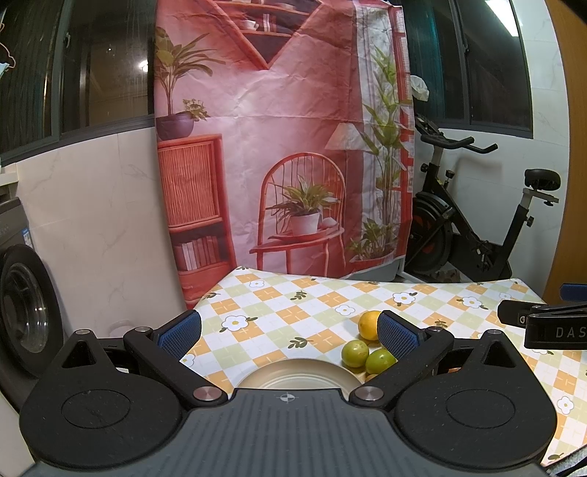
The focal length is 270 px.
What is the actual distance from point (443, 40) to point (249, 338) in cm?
221.9

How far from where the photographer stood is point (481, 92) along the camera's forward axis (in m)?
1.218

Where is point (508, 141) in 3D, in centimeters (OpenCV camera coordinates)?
(125.2, -60.6, 109.0)

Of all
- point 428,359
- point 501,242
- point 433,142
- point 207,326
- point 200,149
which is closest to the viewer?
point 428,359

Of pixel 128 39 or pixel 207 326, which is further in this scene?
pixel 128 39

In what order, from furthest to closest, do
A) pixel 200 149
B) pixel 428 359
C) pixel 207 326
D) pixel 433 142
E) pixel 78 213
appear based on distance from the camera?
pixel 433 142, pixel 78 213, pixel 200 149, pixel 207 326, pixel 428 359

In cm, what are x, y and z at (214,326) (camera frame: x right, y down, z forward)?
(-15.5, 16.5, 54.6)

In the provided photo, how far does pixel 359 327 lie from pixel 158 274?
987 millimetres

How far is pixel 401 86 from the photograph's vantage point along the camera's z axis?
116.5cm

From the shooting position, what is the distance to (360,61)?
100.9 centimetres

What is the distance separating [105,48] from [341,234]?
4.919 ft

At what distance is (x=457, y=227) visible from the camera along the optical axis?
4.285 feet

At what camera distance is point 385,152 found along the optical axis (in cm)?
123.6

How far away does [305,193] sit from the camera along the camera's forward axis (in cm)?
108.5

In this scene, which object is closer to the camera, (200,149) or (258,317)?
(258,317)

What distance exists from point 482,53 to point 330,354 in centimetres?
196.1

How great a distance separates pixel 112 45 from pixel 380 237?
1.709 m

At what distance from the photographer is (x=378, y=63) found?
105.8cm

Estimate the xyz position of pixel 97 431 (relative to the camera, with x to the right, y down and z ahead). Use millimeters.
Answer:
(-39, 38, 36)

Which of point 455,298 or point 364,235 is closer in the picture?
point 455,298

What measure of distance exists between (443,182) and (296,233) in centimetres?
92.5

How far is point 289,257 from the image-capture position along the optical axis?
1140 mm

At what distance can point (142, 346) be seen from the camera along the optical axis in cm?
8.1
